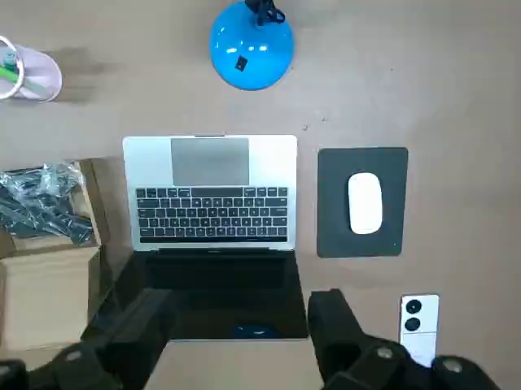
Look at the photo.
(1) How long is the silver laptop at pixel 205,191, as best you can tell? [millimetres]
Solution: 304 millimeters
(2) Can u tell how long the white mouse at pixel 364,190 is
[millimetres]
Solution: 112 millimeters
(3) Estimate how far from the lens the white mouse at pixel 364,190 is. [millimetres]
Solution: 555 millimeters
